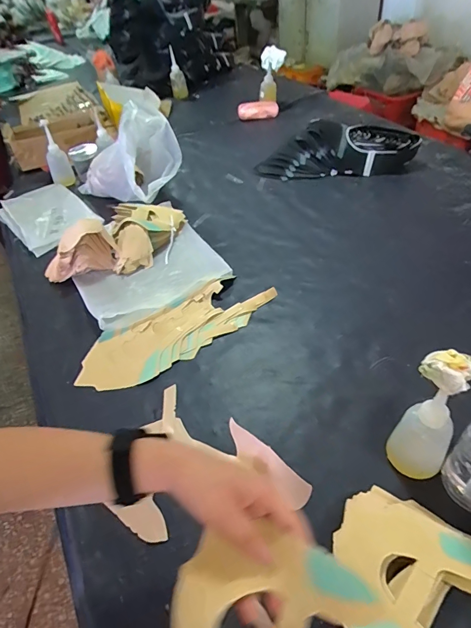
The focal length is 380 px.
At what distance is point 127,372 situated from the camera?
0.660 meters

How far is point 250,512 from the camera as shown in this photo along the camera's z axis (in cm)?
32.0

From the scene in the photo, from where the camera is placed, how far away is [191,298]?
76.7 cm

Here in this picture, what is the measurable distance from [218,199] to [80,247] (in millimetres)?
410

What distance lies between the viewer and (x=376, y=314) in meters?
0.698

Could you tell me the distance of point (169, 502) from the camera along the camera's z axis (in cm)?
50.9

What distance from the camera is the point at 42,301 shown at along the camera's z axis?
2.742 ft

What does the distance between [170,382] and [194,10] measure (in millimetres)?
1784

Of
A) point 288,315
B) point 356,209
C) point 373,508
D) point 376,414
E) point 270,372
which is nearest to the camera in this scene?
point 373,508

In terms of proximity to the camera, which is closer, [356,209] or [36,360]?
[36,360]

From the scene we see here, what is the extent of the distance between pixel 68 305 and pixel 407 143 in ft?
3.054

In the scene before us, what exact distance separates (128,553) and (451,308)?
0.647 m

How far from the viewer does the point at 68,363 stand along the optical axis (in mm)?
697

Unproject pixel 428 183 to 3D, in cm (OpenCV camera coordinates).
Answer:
(51.0, -34.4, 101.1)

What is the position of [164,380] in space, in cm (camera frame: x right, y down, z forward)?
(-12.0, 11.2, 64.6)

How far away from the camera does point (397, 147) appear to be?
1012mm

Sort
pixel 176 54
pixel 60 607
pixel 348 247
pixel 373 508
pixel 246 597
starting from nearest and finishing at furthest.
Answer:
1. pixel 246 597
2. pixel 373 508
3. pixel 348 247
4. pixel 60 607
5. pixel 176 54

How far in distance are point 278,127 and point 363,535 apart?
1.401m

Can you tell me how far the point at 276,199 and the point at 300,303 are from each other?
37.5 centimetres

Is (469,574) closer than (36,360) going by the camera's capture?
Yes

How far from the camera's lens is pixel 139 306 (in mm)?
755

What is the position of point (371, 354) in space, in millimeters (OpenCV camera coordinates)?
(228, 67, 642)
